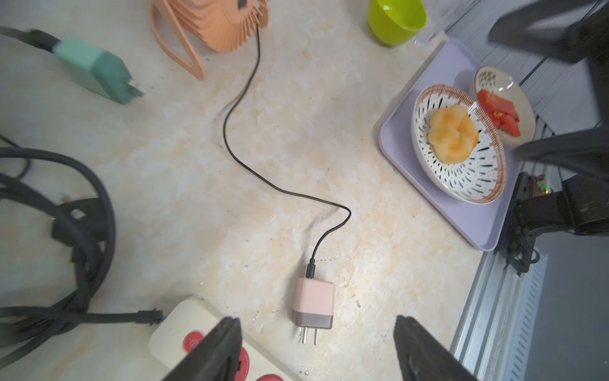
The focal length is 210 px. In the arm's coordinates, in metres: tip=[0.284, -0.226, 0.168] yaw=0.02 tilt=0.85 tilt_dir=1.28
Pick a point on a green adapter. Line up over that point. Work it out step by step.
Green adapter: pixel (98, 70)
Going straight down, the gripper lands at: (265, 295)
Gap right in the picture ≈ -0.167 m
Gap up in the picture ≈ 0.184 m
Picture right, in the arm's axes = (cos(yaw), sin(yaw)) = (cos(0.02), sin(0.02)) = (1.000, 0.020)
Picture up, in the arm's axes = (-sin(yaw), cos(yaw)) = (-0.020, 1.000)
Move = gap right × picture right + gap up × picture up = -0.167 × (1.000, 0.020) + 0.184 × (-0.020, 1.000) = (-0.171, 0.181) m
Goal = tip + move = (0.284, -0.226) + (-0.171, 0.181) = (0.113, -0.045) m
Distance to move = √((-0.171)² + 0.181²) = 0.249 m
Lined up before the move (within 0.02 m)? 0.249 ≥ 0.02, so no
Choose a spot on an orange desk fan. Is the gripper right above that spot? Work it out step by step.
Orange desk fan: pixel (223, 21)
Going straight down, the gripper lands at: (265, 295)
Gap right in the picture ≈ -0.069 m
Gap up in the picture ≈ 0.249 m
Picture right, in the arm's axes = (cos(yaw), sin(yaw)) = (cos(0.02), sin(0.02)) = (1.000, 0.020)
Picture up, in the arm's axes = (-sin(yaw), cos(yaw)) = (-0.020, 1.000)
Move = gap right × picture right + gap up × picture up = -0.069 × (1.000, 0.020) + 0.249 × (-0.020, 1.000) = (-0.074, 0.248) m
Goal = tip + move = (0.284, -0.226) + (-0.074, 0.248) = (0.210, 0.022) m
Distance to move = √((-0.074)² + 0.248²) = 0.259 m
Lined up (within 0.02 m)? 0.259 ≥ 0.02, so no
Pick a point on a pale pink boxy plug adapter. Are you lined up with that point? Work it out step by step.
Pale pink boxy plug adapter: pixel (314, 299)
Going straight down, the gripper lands at: (265, 295)
Gap right in the picture ≈ 0.049 m
Gap up in the picture ≈ -0.003 m
Picture right, in the arm's axes = (cos(yaw), sin(yaw)) = (cos(0.02), sin(0.02)) = (1.000, 0.020)
Picture up, in the arm's axes = (-sin(yaw), cos(yaw)) = (-0.020, 1.000)
Move = gap right × picture right + gap up × picture up = 0.049 × (1.000, 0.020) + (-0.003) × (-0.020, 1.000) = (0.049, -0.002) m
Goal = tip + move = (0.284, -0.226) + (0.049, -0.002) = (0.333, -0.228) m
Distance to move = √(0.049² + (-0.002)²) = 0.049 m
Lined up (within 0.02 m)? 0.049 ≥ 0.02, so no
